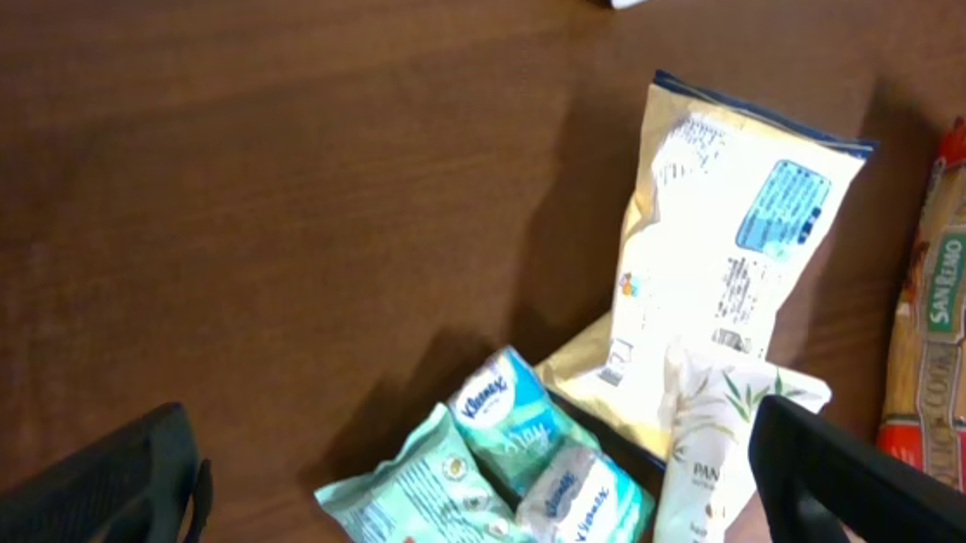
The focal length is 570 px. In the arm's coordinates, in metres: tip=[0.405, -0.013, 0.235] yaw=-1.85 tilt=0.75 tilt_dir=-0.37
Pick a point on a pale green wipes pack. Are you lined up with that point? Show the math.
Pale green wipes pack: pixel (427, 500)
Spot straight below the gripper: (440, 411)
Error right in the picture ≈ -0.005 m
Error up in the picture ≈ -0.044 m
Picture right, in the arm's axes = (cos(yaw), sin(yaw)) = (cos(-1.85), sin(-1.85)) = (-0.276, -0.961)
Picture up, in the arm's axes = (-sin(yaw), cos(yaw)) = (0.961, -0.276)
Move = error right × picture right + error up × picture up = -0.005 × (-0.276, -0.961) + (-0.044) × (0.961, -0.276) = (-0.041, 0.017) m
Target = tip + move = (0.405, -0.013) + (-0.041, 0.017) = (0.364, 0.004) m
Length of the move = √((-0.041)² + 0.017²) = 0.044 m
Lined up (within 0.02 m)? 0.044 ≥ 0.02, so no
